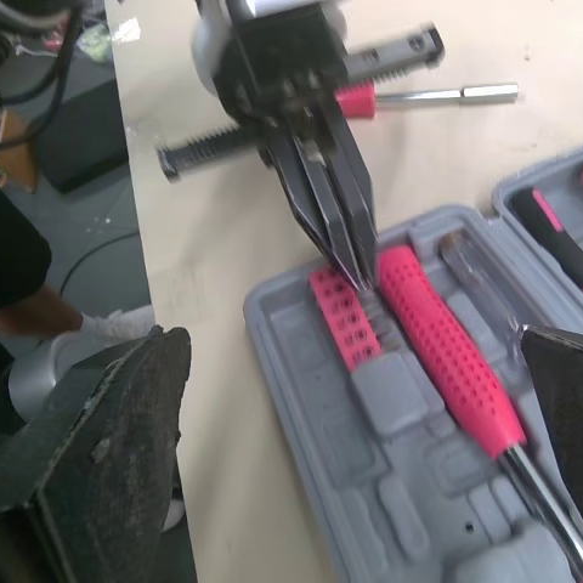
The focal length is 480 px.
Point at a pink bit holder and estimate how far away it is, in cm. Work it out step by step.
Location: (346, 318)
Edges: (328, 324), (361, 308)
Apparent span = sqrt((361 - 328)^2 + (324 - 308)^2) = 37 px
Actual span: about 1.6 cm
Distance from the camera = focal length * actual span / apparent span = 480 * 1.6 / 37 = 20.8 cm
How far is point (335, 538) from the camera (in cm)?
16.8
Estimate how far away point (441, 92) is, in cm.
31.0
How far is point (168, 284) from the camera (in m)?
0.262
